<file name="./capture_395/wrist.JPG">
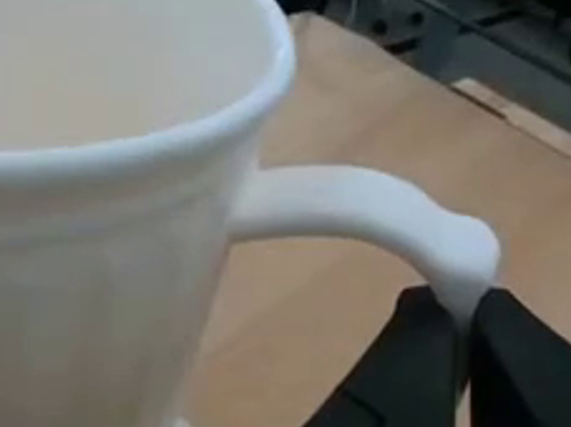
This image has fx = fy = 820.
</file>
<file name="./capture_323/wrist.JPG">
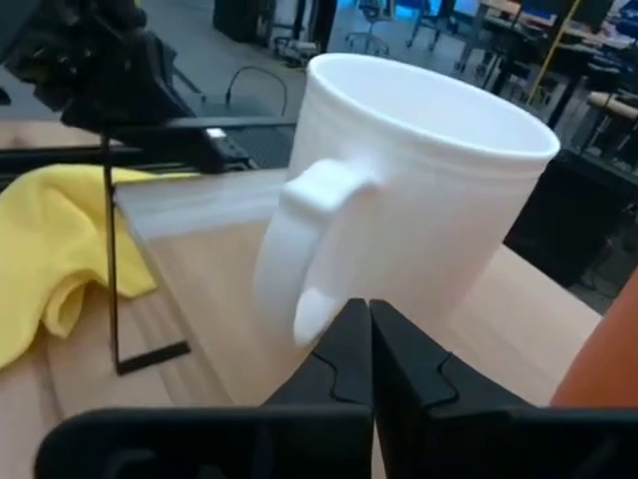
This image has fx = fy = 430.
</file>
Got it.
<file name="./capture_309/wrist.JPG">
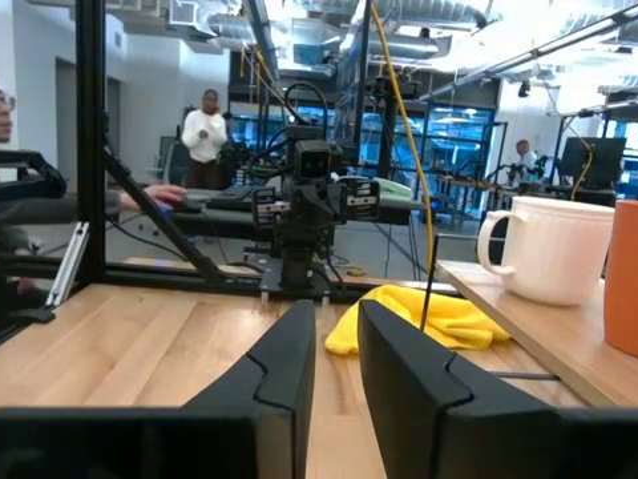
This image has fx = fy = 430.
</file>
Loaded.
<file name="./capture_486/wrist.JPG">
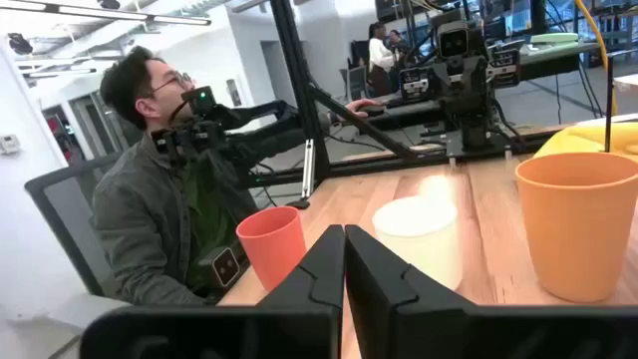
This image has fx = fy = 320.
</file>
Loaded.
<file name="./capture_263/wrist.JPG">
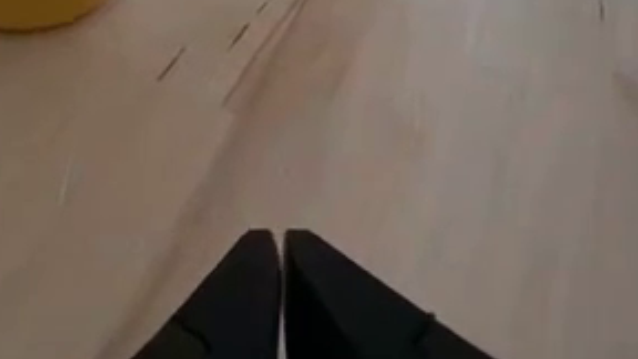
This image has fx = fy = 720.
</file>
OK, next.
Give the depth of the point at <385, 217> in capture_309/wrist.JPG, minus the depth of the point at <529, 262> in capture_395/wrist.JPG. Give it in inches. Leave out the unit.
36.3
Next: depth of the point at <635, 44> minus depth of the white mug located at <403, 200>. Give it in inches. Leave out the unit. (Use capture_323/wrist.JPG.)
93.8
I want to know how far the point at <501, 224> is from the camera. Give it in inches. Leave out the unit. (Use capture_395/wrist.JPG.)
11.0
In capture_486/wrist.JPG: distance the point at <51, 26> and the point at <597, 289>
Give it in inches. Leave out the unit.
211.5
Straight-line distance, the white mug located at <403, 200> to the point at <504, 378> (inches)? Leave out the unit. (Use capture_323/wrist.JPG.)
3.9
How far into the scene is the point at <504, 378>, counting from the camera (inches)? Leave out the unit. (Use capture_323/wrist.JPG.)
6.9
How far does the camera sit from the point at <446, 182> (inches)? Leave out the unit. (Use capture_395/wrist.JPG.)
11.4
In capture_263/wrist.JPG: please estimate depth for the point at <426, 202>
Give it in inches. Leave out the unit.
7.0
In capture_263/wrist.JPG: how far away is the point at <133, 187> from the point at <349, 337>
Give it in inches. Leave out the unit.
3.6
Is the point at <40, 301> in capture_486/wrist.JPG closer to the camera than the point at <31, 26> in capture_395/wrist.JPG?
no
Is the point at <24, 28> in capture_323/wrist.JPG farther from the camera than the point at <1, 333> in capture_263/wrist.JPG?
yes
